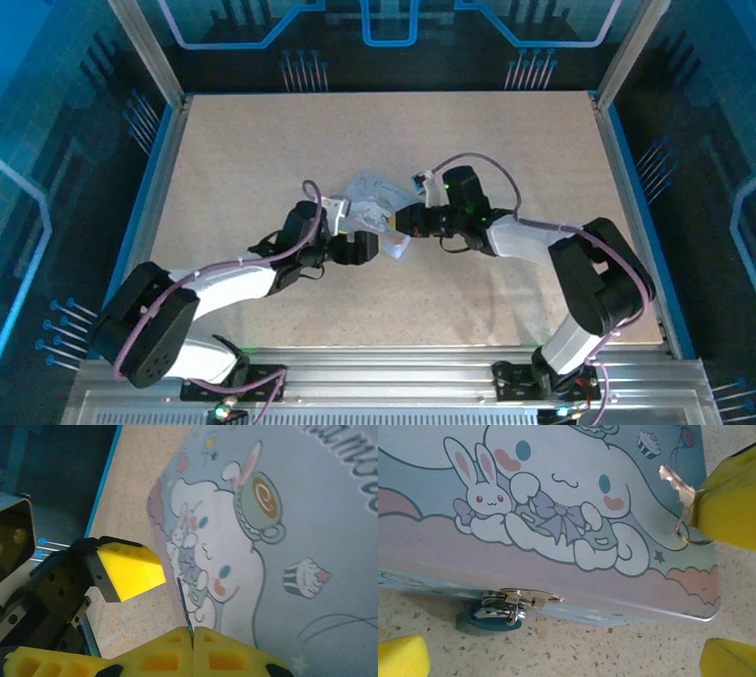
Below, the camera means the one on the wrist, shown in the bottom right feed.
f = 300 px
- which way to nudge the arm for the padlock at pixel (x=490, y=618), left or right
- left
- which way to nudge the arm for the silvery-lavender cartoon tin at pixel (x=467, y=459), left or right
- left
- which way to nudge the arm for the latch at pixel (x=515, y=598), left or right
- left
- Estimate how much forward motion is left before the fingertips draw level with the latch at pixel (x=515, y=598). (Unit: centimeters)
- about 1.6 cm
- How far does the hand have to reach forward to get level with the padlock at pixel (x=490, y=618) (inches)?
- about 1.0 in
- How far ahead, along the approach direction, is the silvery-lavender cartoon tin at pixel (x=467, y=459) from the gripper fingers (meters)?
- about 0.026 m
